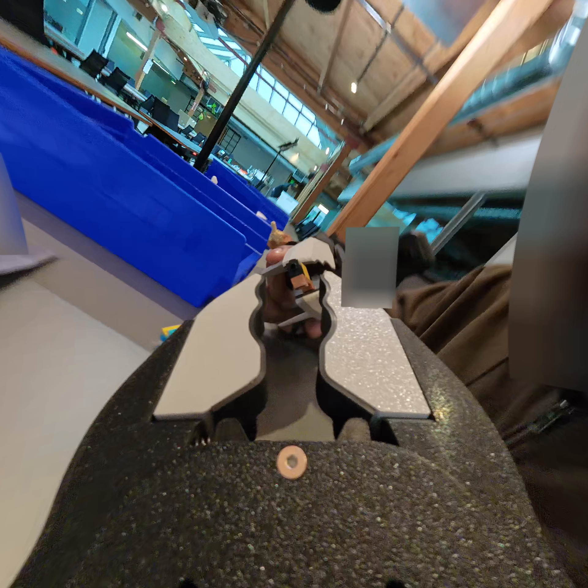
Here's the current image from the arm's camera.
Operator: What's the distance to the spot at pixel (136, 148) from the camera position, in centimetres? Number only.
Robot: 40.1
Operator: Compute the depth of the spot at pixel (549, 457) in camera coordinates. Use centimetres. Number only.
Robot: 20.8
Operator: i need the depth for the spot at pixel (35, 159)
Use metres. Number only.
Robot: 0.233
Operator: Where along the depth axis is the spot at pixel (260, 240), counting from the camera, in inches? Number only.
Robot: 17.3
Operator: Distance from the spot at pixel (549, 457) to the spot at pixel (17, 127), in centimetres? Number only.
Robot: 54.8
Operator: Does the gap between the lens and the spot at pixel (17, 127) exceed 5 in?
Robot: Yes.
